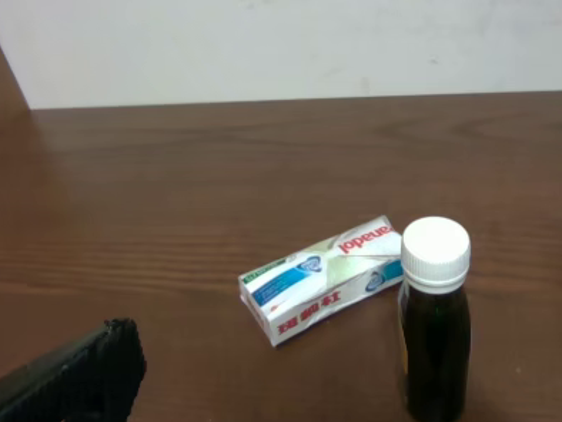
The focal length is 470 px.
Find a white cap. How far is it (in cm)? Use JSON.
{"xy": [437, 238], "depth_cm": 19.7}
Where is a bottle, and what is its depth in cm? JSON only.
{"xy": [434, 314], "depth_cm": 20.0}
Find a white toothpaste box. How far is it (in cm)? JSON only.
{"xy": [307, 285], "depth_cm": 28.9}
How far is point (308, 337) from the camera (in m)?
0.296
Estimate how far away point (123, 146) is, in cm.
55.9
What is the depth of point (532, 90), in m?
0.595
